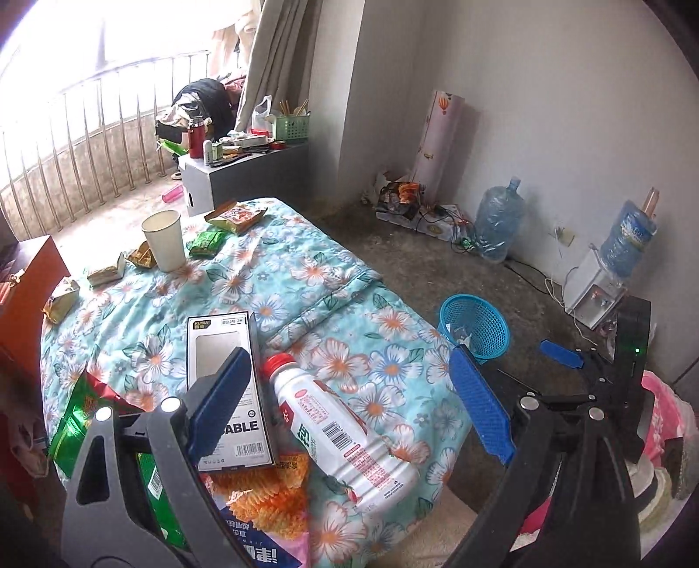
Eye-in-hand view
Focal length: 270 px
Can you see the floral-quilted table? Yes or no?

Yes

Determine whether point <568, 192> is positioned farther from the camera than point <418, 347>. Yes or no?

Yes

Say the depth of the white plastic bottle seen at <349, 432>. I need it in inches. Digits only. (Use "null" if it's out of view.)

8

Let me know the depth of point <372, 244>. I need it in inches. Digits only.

54

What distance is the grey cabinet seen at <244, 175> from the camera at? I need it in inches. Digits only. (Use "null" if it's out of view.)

40

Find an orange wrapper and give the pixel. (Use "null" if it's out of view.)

<262, 493>

